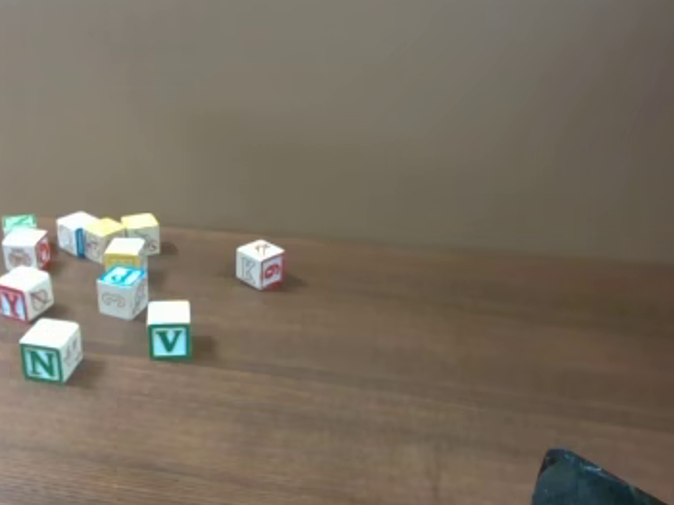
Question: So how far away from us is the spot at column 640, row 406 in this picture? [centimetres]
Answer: 44.2

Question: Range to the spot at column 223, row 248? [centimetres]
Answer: 59.8

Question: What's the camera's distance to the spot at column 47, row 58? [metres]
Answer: 0.564

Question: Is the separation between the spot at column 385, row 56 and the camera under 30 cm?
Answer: no

